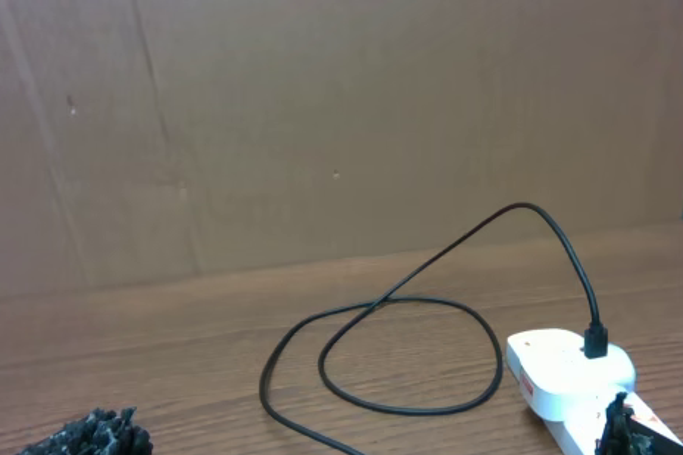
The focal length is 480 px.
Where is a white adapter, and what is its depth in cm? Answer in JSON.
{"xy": [570, 383], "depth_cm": 30.0}
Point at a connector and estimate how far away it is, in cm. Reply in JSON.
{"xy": [596, 333], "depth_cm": 30.5}
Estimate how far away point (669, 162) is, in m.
0.63
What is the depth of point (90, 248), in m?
0.61
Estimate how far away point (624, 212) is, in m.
0.65
